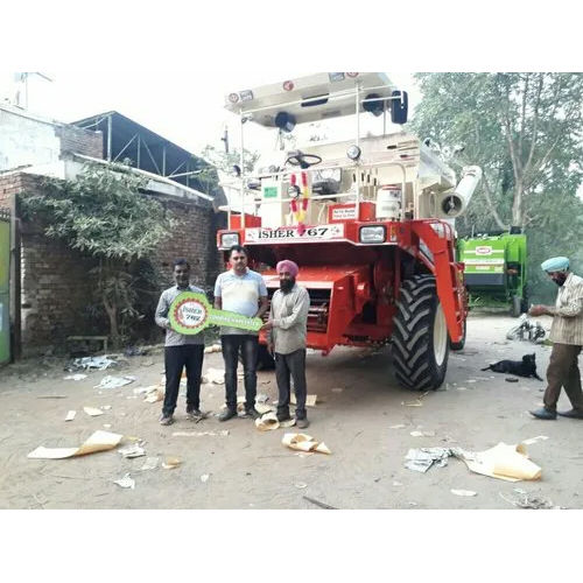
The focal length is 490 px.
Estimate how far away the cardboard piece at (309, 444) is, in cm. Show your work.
Endpoints: (281, 443), (328, 448)
True size ≈ 35.1 cm
Size in pixels = √((328 - 281)² + (448 - 443)²) = 47 px
Depth = focal length × true size / size in pixels = 490 × 35.1 / 47 = 365.9 cm
